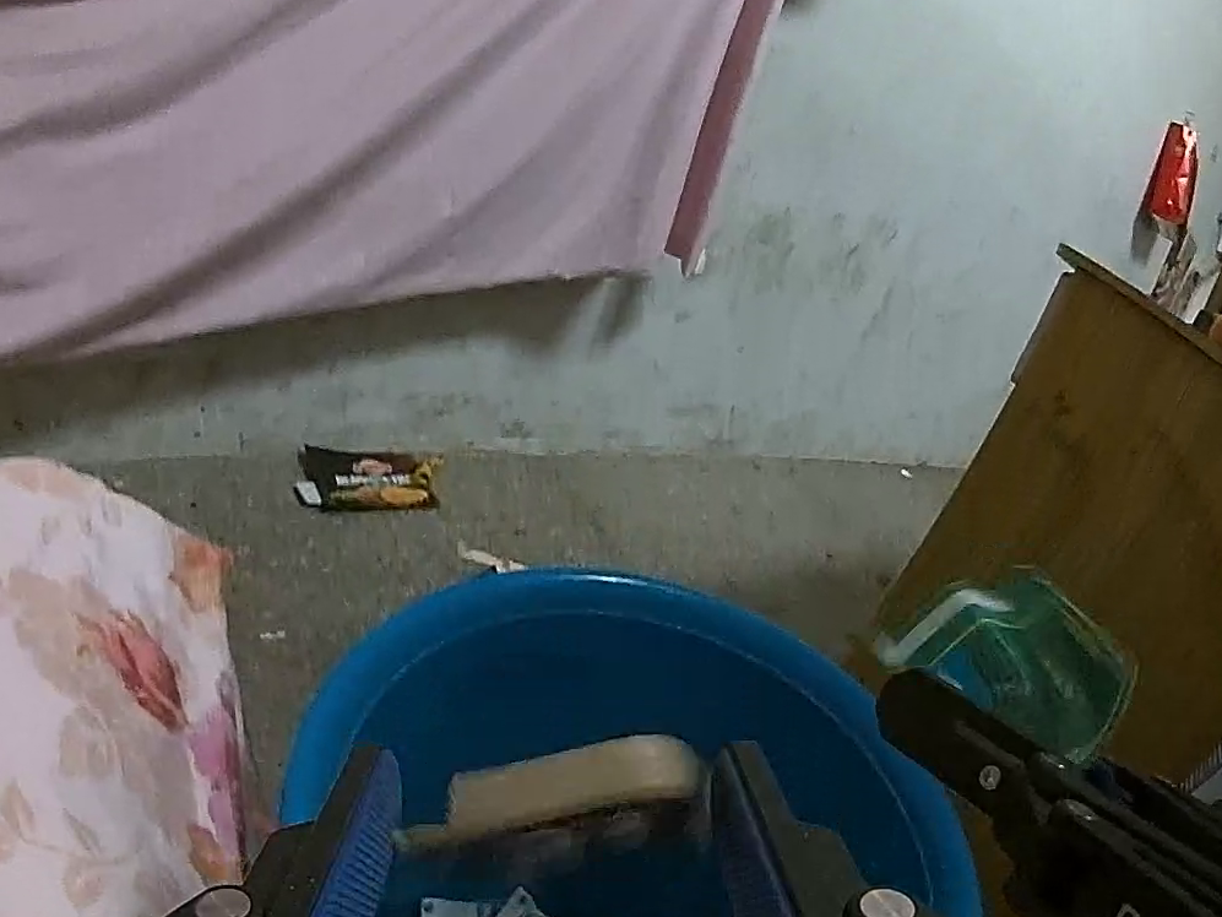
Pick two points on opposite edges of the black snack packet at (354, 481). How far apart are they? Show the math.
Physical span ≈ 21.6 cm
Edge pixels: (297, 477), (436, 487)
Span in the image = sqrt((436 - 297)^2 + (487 - 477)^2) = 139 px
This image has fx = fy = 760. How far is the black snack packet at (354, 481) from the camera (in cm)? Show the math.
Depth = focal length * physical span / span in the image = 760 * 21.6 / 139 = 118.1 cm
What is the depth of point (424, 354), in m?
1.119
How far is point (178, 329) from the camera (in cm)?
82.9
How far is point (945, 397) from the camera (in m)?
1.799
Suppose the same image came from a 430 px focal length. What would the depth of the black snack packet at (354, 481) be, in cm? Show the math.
Depth = focal length * physical span / span in the image = 430 * 21.6 / 139 = 66.8 cm
